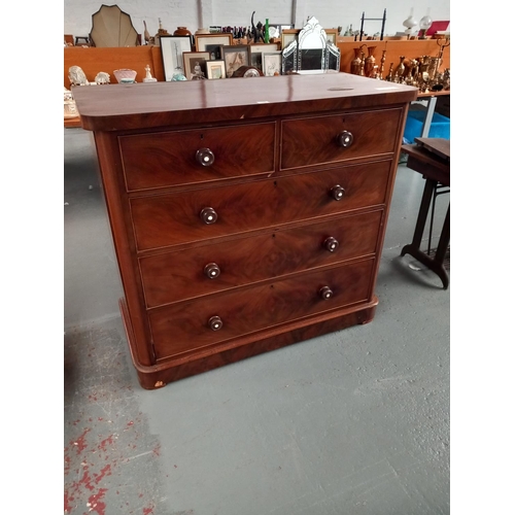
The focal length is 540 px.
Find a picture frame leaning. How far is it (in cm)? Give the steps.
Position in the image: (173, 55)
Edges: (169, 80), (176, 36)
Span in pixels = √((176 - 169)² + (80 - 36)²) = 45 px
Real span ≈ 30.4 cm
Depth = focal length · real span / span in pixels = 540 · 30.4 / 45 = 364.8 cm
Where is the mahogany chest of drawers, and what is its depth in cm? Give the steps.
Position in the image: (243, 209)
Edges: (123, 317), (388, 82)
Span in pixels = √((388 - 123)² + (317 - 82)²) = 354 px
Real span ≈ 133.4 cm
Depth = focal length · real span / span in pixels = 540 · 133.4 / 354 = 203.5 cm
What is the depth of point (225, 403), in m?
2.14
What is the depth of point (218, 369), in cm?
226.6
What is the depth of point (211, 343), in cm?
220.7
